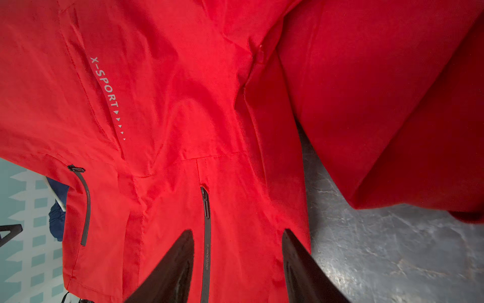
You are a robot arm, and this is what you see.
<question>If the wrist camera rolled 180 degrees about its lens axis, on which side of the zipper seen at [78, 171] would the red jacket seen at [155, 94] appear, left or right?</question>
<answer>left</answer>
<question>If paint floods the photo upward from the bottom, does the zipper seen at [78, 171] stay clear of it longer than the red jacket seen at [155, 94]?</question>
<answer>no</answer>
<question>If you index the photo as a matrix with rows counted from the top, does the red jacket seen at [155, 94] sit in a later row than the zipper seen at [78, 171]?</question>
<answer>no</answer>
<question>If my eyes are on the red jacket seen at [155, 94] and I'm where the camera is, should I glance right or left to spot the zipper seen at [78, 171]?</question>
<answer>left</answer>
